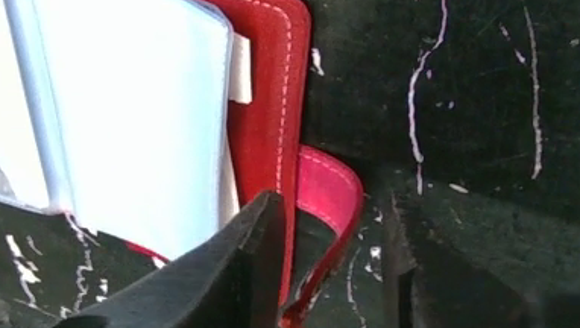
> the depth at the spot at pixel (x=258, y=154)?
Looks like 17.7 centimeters.
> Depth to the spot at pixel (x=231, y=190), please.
Roughly 18.7 centimeters.
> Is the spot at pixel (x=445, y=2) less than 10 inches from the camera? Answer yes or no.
Yes.
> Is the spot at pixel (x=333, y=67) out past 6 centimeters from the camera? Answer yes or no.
Yes.
